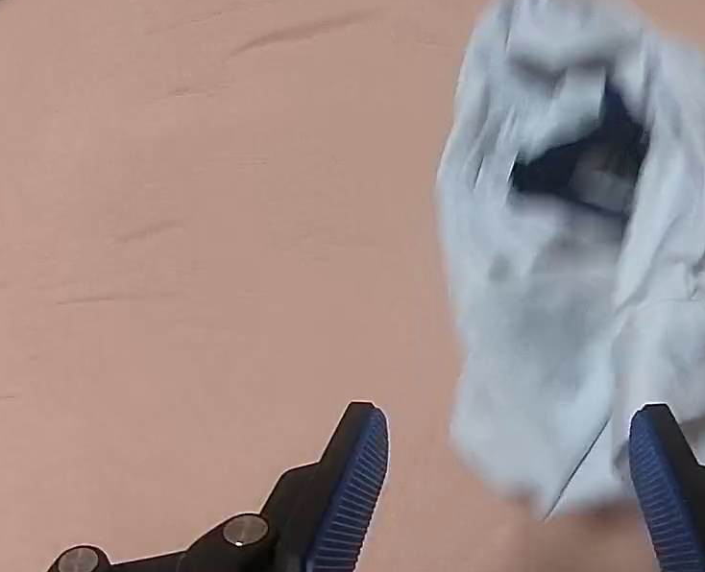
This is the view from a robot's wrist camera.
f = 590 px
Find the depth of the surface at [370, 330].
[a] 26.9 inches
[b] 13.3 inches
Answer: b
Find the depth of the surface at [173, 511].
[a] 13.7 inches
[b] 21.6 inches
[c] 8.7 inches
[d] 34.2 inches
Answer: a
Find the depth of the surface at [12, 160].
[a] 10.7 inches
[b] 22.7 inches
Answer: b
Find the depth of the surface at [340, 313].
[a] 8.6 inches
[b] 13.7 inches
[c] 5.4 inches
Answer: b
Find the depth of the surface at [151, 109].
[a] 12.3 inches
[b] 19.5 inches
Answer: b
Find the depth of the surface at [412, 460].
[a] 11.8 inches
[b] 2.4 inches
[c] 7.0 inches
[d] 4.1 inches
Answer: a
